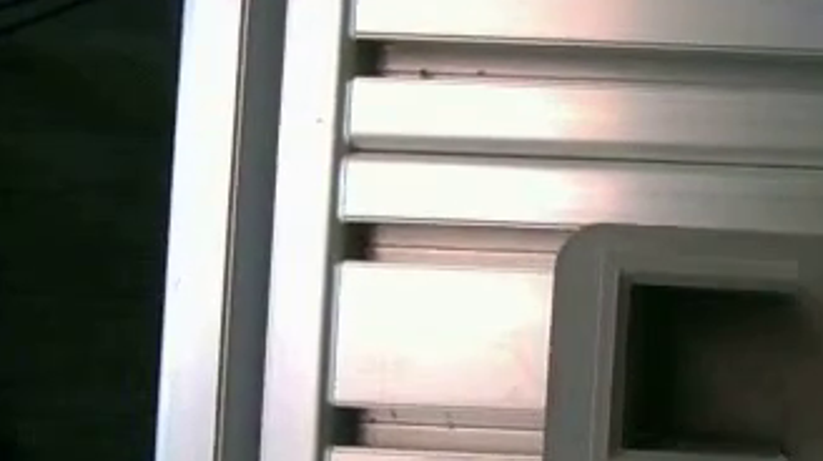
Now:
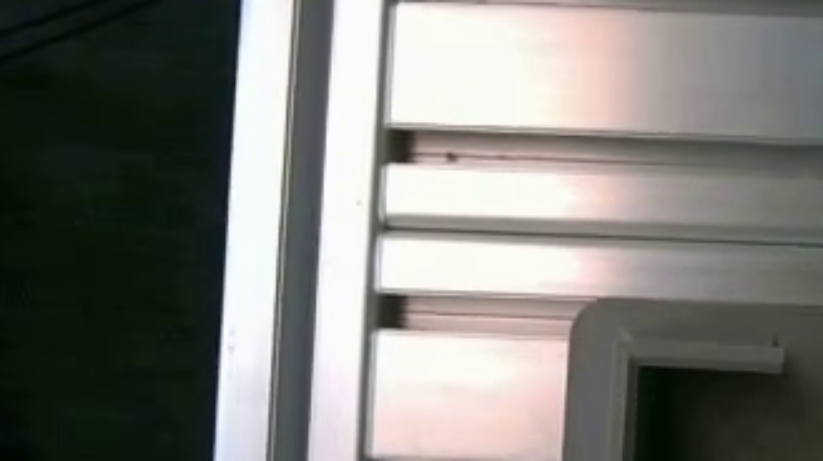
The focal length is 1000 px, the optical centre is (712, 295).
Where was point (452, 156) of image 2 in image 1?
[427, 73]
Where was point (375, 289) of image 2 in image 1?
[339, 217]
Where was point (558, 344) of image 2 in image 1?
[542, 277]
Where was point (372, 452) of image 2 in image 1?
[335, 397]
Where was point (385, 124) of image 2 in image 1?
[350, 33]
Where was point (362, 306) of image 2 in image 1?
[324, 236]
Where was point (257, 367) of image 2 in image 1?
[206, 304]
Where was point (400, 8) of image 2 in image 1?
out of view
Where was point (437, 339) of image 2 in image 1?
[408, 272]
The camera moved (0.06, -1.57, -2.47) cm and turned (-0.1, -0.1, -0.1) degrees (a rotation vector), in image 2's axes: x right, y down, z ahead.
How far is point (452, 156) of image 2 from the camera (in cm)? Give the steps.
Match in image 1: (427, 73)
Lens distortion: small
Corrected for the turn = (427, 73) rotated by (0.1, 0.1, 0.1) degrees = (429, 71)
Disparity in y = 71 - 156 = -85 px
Pixels from centre = 71 - 295 = -224 px
Depth = (focal length · move down - pixels from centre · move ahead) / disparity = (1000 · (-1.57) - (-224) · (-2.47)) / (-85) = (-1570 - 553.28) / (-85) = -2123.28 / (-85) = 25.0 cm
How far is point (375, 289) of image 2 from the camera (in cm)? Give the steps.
Match in image 1: (339, 217)
Lens distortion: small
Corrected for the turn = (339, 217) rotated by (0.1, 0.1, 0.1) degrees = (341, 215)
Disparity in y = 215 - 289 = -74 px
Pixels from centre = 215 - 295 = -80 px
Depth = (focal length · move down - pixels from centre · move ahead) / disparity = (1000 · (-1.57) - (-80) · (-2.47)) / (-74) = (-1570 - 197.6) / (-74) = -1767.6 / (-74) = 23.9 cm
